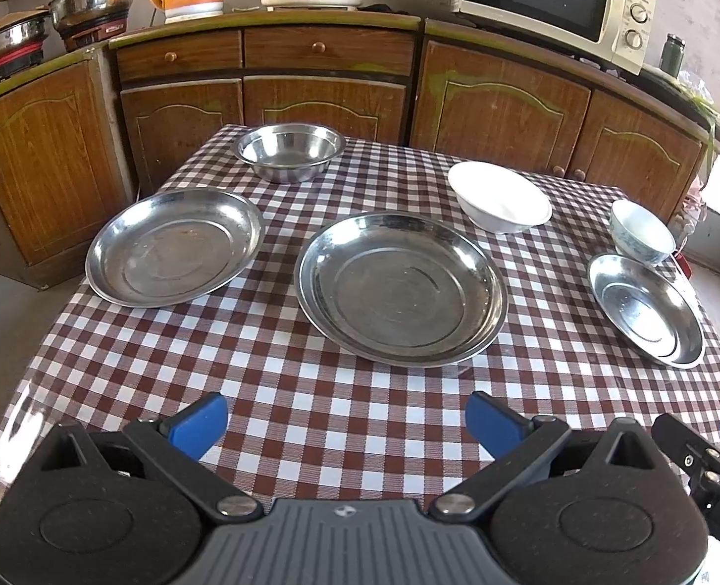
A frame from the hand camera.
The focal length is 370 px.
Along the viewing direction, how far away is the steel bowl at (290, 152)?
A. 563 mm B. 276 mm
A
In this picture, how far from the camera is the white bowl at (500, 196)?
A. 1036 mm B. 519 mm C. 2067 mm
B
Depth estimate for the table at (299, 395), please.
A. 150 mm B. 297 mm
B
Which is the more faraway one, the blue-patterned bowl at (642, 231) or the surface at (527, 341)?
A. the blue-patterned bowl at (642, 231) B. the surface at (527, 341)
A
